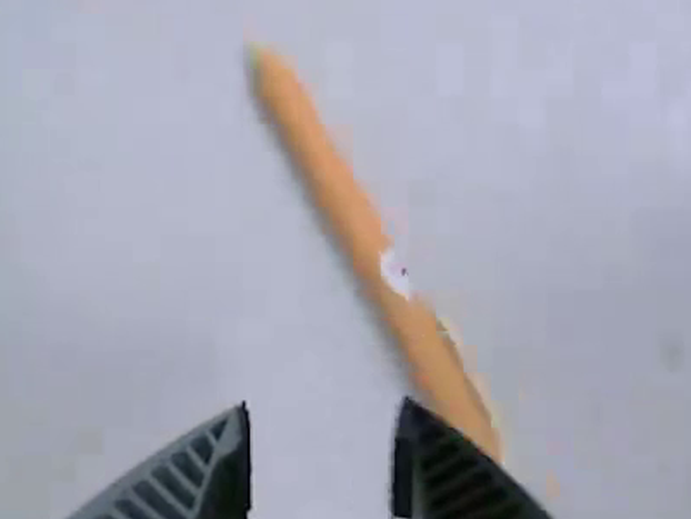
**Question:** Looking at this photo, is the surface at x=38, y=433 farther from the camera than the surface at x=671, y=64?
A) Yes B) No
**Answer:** A)

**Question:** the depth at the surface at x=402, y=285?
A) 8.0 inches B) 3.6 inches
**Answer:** A)

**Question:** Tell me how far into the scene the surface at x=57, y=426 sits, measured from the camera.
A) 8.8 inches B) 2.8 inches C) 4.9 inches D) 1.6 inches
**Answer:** A)

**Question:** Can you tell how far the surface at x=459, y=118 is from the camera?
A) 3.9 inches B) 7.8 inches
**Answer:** B)

